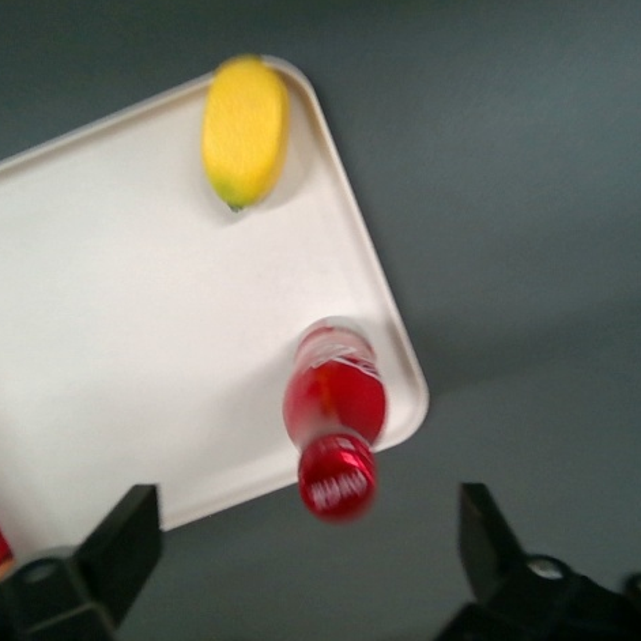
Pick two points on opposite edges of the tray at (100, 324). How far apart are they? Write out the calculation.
Actual size ~ 27.9 cm
Edge pixels: (73, 132), (218, 509)
Size in pixels = sqrt((218 - 73)**2 + (509 - 132)**2) = 404 px
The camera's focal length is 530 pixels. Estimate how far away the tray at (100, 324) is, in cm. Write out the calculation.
Distance from the camera = focal length * actual size / size in pixels = 530 * 27.9 / 404 = 36.6 cm
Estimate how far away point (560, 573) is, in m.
0.092
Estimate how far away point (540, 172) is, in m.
0.356
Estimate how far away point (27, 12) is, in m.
0.329
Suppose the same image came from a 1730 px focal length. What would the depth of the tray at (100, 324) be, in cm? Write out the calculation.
Distance from the camera = focal length * actual size / size in pixels = 1730 * 27.9 / 404 = 119.5 cm
